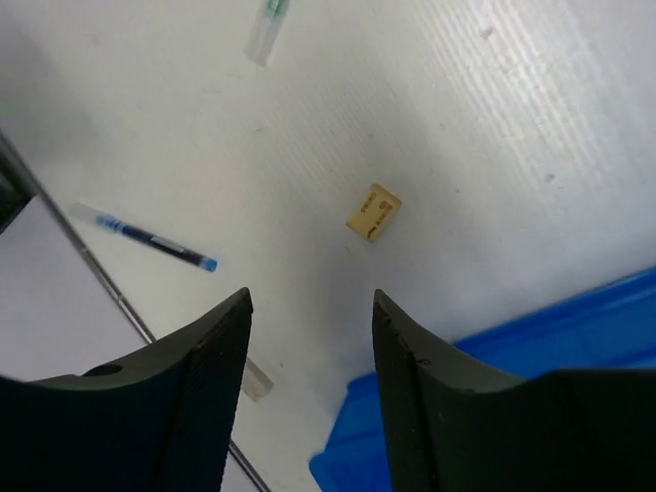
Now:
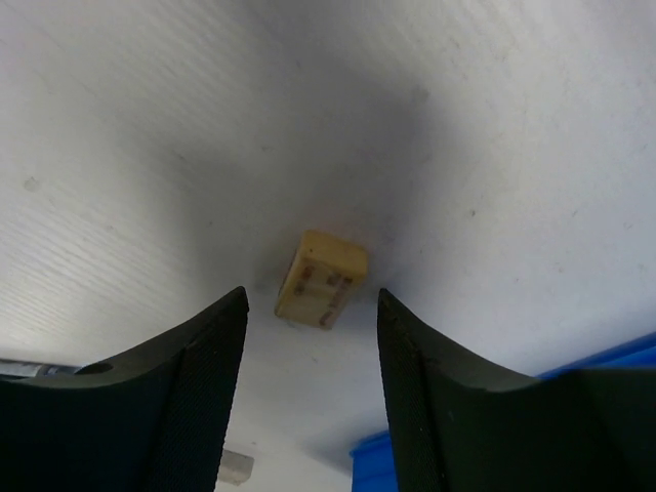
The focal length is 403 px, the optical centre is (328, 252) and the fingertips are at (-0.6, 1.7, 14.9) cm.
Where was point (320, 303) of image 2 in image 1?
[372, 220]
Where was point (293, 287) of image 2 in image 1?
[360, 207]
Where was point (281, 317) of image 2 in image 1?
[348, 226]
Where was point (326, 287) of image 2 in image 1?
[378, 209]
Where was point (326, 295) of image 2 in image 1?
[377, 214]
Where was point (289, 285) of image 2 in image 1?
[358, 207]
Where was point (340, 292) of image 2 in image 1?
[385, 214]
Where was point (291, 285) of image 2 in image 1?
[359, 207]
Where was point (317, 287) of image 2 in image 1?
[374, 208]
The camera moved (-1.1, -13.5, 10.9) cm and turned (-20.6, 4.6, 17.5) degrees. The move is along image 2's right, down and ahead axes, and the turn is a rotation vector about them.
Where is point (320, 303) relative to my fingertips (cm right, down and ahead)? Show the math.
Same point in image 1: (372, 220)
Lens distortion: small
Without the rotation = (372, 220) rotated by (20.6, -4.6, -17.5) degrees = (306, 57)
Parallax in y = 57 − 303 = -246 px
Pixels from centre = 57 − 252 = -195 px
Depth = (focal length × move down − pixels from centre × move ahead) / parallax = (403 × (-13.5) − (-195) × 10.9) / (-246) = (-5440.5 − (-2125.5)) / (-246) = -3315 / (-246) = 13.5 cm
Right of the camera = (x − centre x) × depth / focal length = (320 − 328) × 13.5 / 403 = -0.3 cm
Down from the camera = (y − centre y) × depth / focal length = (303 − 252) × 13.5 / 403 = 1.7 cm
From the fingertips = (right, down, depth) − fingertips = (-0.3, 1.7, 13.5) − (-0.6, 1.7, 14.9) = (0.3, 0.0, -1.4) cm
Between the fingers? maybe
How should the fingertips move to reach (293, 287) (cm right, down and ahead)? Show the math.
Same point in image 1: (360, 207)
Lens distortion: small
Without the rotation = (360, 207) rotated by (20.6, -4.6, -17.5) degrees = (289, 46)
Parallax in y = 46 − 287 = -241 px
Pixels from centre = 46 − 252 = -206 px
Depth = (focal length × move down − pixels from centre × move ahead) / parallax = (403 × (-13.5) − (-206) × 10.9) / (-241) = (-5440.5 − (-2245.4)) / (-241) = -3195.1 / (-241) = 13.3 cm
Right of the camera = (x − centre x) × depth / focal length = (293 − 328) × 13.3 / 403 = -1.2 cm
Down from the camera = (y − centre y) × depth / focal length = (287 − 252) × 13.3 / 403 = 1.2 cm
From the fingertips = (right, down, depth) − fingertips = (-1.2, 1.2, 13.3) − (-0.6, 1.7, 14.9) = (-0.6, -0.5, -1.6) cm
Between the fingers? maybe
